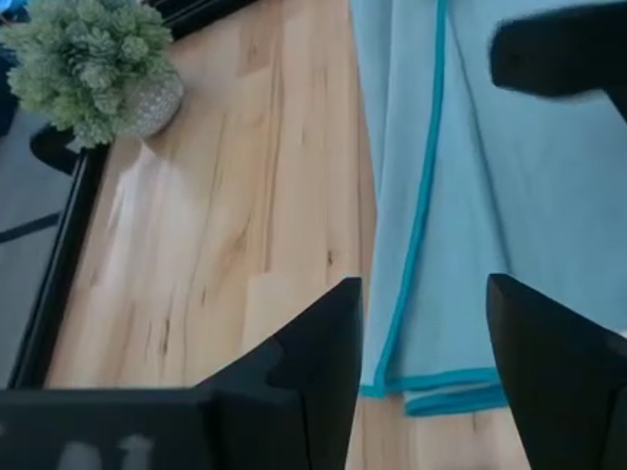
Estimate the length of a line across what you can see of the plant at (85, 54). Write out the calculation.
Physical size ≈ 11.2 cm
Edge pixels: (27, 3), (129, 93)
Size in the image = sqrt((129 - 27)^2 + (93 - 3)^2) = 136 px
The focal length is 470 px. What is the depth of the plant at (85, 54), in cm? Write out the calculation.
Distance from the camera = focal length * physical size / size in the image = 470 * 11.2 / 136 = 38.7 cm
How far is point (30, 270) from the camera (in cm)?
200.8
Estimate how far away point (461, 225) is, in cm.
29.3
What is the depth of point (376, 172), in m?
0.34
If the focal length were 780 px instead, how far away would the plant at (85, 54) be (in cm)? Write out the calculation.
Distance from the camera = focal length * physical size / size in the image = 780 * 11.2 / 136 = 64.2 cm
